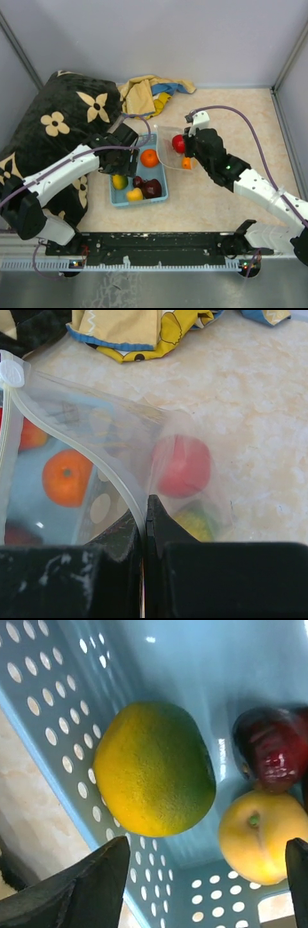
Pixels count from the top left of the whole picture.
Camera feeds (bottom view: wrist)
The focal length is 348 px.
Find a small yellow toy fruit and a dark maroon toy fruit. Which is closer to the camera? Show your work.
Small yellow toy fruit: pixel (265, 836), depth ≈ 20.8 cm
Dark maroon toy fruit: pixel (274, 744), depth ≈ 18.7 cm
Compare the depths: 18.7 < 20.8
Answer: dark maroon toy fruit
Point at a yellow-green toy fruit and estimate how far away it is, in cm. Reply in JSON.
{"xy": [153, 767], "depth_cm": 16.4}
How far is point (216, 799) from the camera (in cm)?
25.3
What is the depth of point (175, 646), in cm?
20.4
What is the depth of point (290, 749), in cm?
18.9
